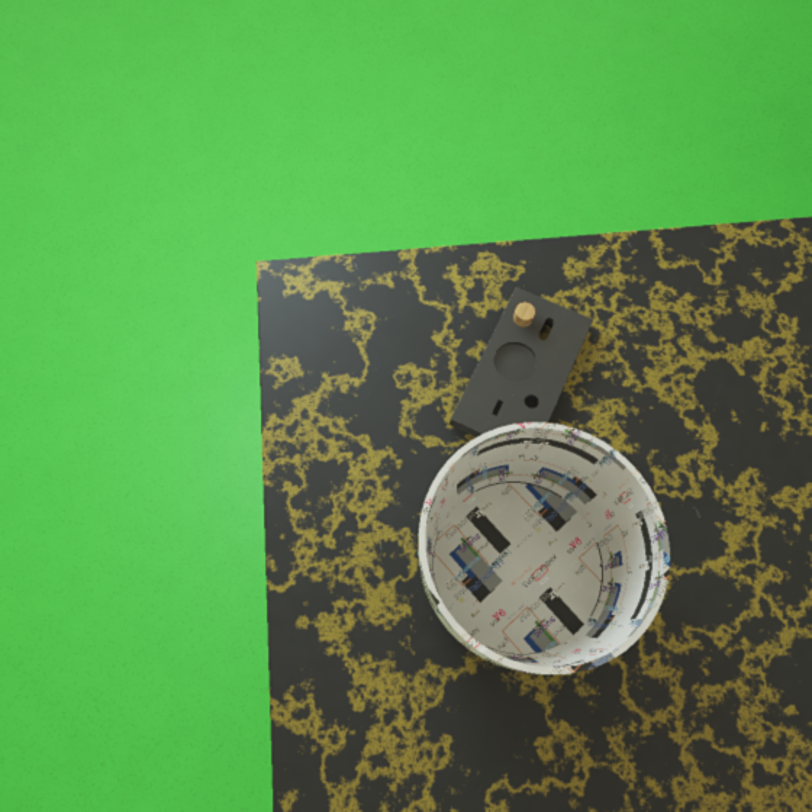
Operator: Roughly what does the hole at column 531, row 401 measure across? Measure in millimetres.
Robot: 15 mm.
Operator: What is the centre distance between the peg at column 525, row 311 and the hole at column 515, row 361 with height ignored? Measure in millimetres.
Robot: 52 mm.
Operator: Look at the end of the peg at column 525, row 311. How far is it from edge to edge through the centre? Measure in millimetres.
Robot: 20 mm.
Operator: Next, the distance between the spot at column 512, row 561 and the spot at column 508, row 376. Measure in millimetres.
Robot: 189 mm.
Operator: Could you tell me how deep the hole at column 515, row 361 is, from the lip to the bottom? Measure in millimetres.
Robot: 5 mm.
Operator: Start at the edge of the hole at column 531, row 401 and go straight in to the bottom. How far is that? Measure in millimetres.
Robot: 13 mm.
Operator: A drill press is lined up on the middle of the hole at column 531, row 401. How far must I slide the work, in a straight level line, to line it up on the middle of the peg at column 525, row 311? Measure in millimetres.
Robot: 95 mm.
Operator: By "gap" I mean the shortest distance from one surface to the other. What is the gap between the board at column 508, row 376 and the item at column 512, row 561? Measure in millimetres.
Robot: 16 mm.
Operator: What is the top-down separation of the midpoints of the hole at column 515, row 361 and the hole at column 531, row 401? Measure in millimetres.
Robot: 47 mm.
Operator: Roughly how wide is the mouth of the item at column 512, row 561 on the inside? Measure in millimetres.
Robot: 186 mm.
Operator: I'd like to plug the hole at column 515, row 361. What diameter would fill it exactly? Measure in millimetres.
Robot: 45 mm.
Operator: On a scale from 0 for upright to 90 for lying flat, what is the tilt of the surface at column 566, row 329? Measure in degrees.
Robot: 90°.
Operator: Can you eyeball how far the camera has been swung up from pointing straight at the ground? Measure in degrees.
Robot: 21°.
